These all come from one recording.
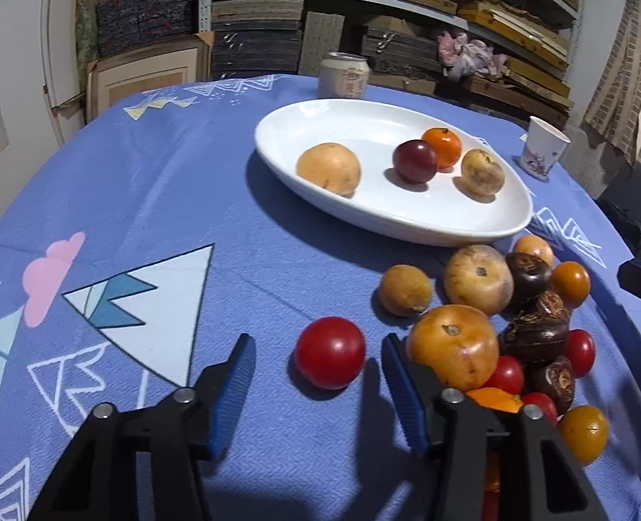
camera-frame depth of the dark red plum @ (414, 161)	21 cm
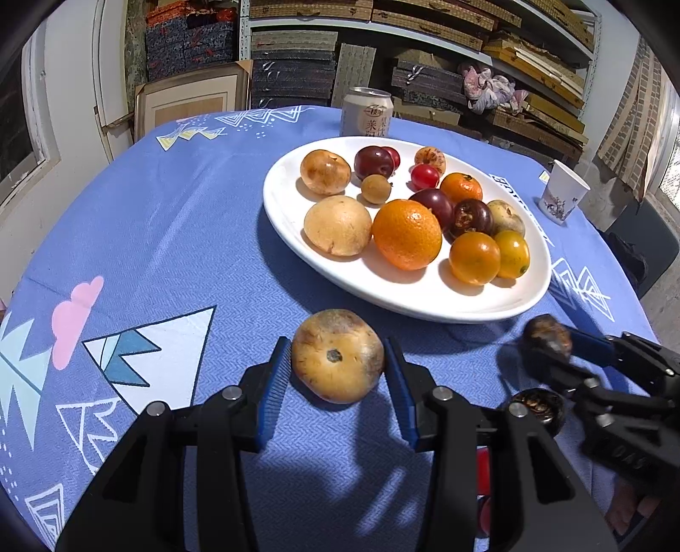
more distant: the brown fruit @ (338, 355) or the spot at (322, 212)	the spot at (322, 212)
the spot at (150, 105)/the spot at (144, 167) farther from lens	the spot at (150, 105)
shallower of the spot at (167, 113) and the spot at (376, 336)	the spot at (376, 336)
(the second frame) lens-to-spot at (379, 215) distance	16 cm
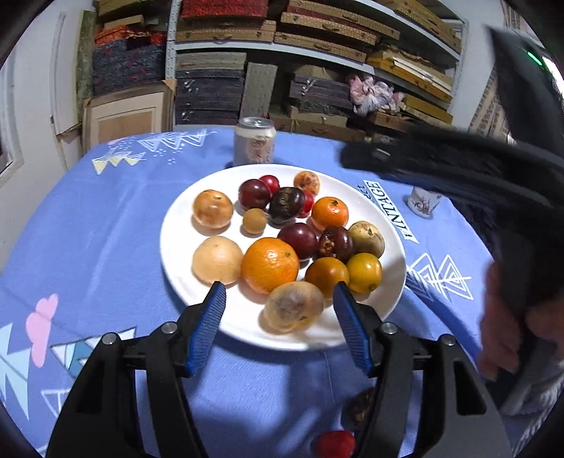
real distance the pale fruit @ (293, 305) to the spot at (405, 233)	25 cm
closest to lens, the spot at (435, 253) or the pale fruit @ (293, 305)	the pale fruit @ (293, 305)
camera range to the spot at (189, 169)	33 cm
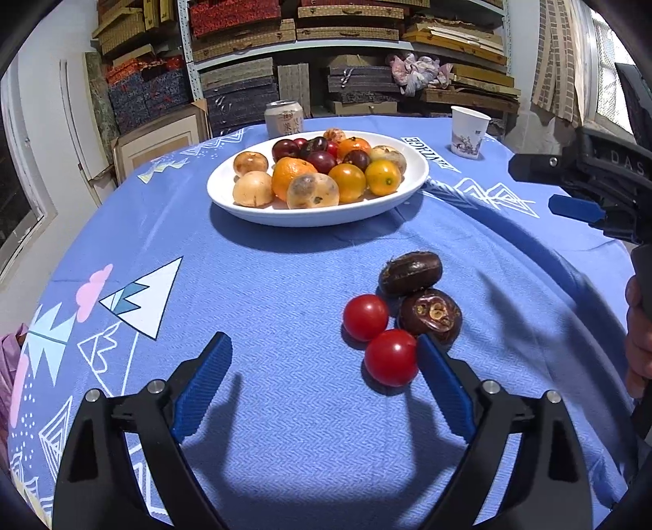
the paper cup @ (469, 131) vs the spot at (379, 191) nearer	the spot at (379, 191)
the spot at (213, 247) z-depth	22 cm
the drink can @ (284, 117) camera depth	34 cm
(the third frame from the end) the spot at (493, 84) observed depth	80 cm
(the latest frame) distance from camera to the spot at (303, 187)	19 cm
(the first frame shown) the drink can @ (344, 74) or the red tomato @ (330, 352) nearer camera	the red tomato
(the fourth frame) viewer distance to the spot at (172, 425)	5 cm
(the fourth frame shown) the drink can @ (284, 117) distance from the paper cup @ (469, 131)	30 cm
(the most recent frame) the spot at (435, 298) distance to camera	14 cm
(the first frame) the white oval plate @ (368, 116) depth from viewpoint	31 cm
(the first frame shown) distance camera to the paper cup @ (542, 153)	31 cm
